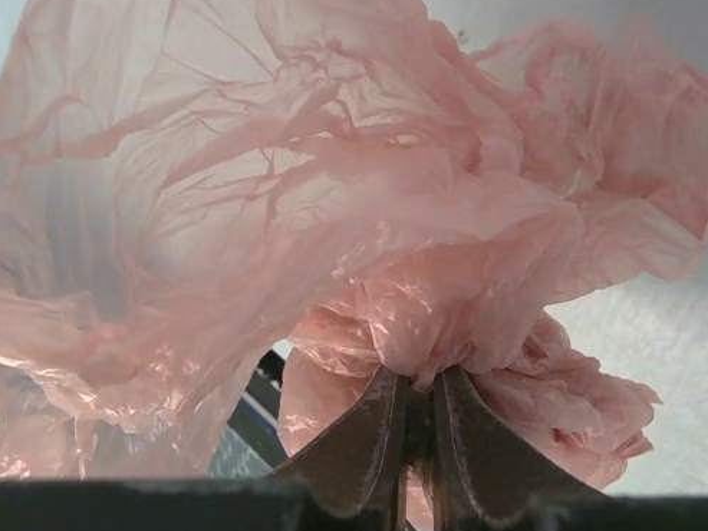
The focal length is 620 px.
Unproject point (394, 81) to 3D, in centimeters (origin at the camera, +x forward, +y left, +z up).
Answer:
(13.5, -0.9, 4.0)

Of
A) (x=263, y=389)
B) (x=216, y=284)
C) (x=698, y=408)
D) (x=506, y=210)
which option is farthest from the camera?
(x=263, y=389)

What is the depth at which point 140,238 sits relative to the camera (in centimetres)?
14.7

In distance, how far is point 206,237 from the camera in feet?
0.466

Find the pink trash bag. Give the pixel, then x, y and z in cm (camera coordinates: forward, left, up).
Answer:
[246, 188], at (13.9, 2.3, 1.7)

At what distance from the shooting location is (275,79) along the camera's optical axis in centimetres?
13.9

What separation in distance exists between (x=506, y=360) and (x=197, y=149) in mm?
82

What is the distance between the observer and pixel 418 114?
0.440 ft

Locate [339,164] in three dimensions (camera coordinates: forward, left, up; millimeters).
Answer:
(133, 3, 21)

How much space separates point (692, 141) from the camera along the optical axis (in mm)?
139

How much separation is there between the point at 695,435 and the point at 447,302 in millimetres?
133

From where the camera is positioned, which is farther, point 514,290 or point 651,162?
point 651,162

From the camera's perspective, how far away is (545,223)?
117 mm

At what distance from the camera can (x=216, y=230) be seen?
14.1cm

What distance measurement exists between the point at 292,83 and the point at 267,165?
18mm

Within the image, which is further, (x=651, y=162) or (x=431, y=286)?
(x=651, y=162)

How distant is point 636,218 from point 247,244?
0.089m

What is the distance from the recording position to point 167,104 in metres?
0.144
